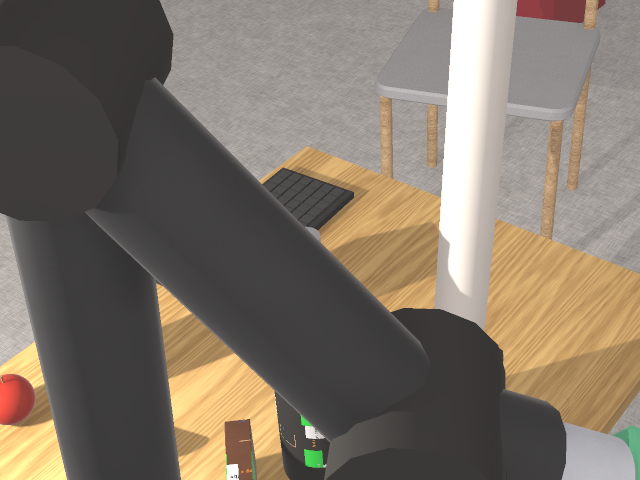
1. How much larger is the depth of point (x=174, y=87) than that of point (x=485, y=267)? A rough figure will do.
228 centimetres
2. Along the camera's depth axis, how much farther is point (x=320, y=446) than point (x=494, y=368)? A rough figure will do.
50 centimetres
3. Can you tell me whether point (x=145, y=139) or point (x=293, y=212) is closer to the camera?
point (x=145, y=139)
4. Is the separation between point (x=306, y=176) and the camera under 300 centimetres?
yes
5. Measure how far point (x=293, y=212) and point (x=306, y=176) are from each other. A rough figure will do.
10 centimetres
6. Give me the direct distance from point (x=485, y=267) to point (x=174, y=87). A rough figure will do.
241 centimetres
